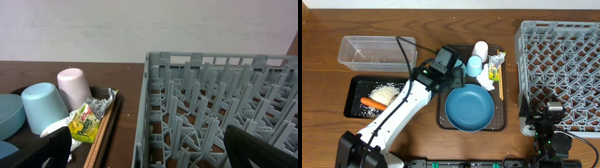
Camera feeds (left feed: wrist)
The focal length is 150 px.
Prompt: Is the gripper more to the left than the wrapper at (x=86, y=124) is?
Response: no

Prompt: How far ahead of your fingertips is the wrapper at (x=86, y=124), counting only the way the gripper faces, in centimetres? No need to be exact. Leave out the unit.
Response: 17

